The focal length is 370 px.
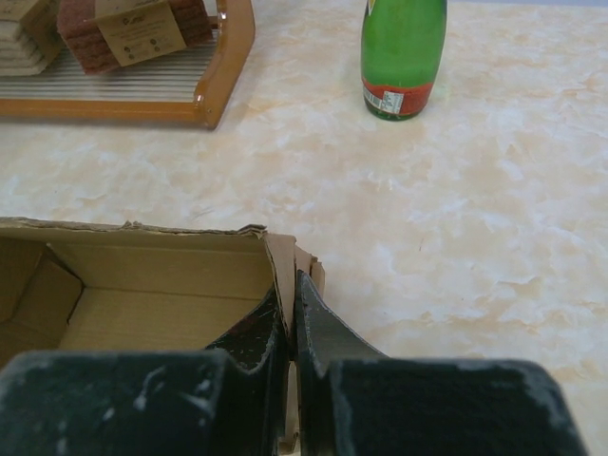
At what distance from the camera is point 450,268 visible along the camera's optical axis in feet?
0.847

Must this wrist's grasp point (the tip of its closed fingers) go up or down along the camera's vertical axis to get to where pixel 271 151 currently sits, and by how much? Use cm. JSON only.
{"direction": "up", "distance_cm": 9.3}

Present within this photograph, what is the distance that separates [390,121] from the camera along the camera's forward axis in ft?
1.149

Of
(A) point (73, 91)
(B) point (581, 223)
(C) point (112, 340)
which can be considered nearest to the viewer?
(C) point (112, 340)

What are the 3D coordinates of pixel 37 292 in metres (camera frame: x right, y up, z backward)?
(-0.167, -0.038, -0.230)

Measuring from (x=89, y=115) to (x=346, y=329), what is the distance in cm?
38.1

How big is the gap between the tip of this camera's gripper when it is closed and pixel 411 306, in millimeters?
126

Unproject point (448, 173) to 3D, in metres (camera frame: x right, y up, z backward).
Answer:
(0.120, 0.048, -0.308)

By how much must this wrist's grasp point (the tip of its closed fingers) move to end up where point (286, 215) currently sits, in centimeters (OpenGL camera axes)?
(-1.0, 3.3, -14.9)

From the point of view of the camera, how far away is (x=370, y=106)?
1.151 feet

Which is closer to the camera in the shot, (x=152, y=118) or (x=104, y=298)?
(x=104, y=298)

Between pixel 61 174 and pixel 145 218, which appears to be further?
pixel 61 174

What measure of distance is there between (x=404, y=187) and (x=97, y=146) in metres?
0.300

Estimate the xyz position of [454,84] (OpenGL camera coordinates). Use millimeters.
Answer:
(153, 149, -375)

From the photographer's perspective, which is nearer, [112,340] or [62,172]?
[112,340]

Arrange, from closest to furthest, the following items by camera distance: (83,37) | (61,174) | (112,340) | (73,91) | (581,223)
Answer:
1. (112,340)
2. (581,223)
3. (61,174)
4. (83,37)
5. (73,91)

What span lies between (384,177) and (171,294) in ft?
0.626

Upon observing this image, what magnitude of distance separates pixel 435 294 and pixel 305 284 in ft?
0.492

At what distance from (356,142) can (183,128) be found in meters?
0.173

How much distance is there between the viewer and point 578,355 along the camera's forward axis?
218 millimetres

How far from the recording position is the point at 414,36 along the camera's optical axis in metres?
0.285

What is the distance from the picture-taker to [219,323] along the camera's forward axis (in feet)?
0.814

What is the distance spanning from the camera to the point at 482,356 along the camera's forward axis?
0.731 feet

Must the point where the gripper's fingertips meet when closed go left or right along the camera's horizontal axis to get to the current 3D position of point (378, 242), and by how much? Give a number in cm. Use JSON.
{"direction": "right", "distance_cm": 5.9}

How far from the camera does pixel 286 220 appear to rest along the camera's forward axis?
295 mm

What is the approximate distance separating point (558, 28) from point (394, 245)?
0.355 m

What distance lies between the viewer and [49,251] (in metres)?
0.235
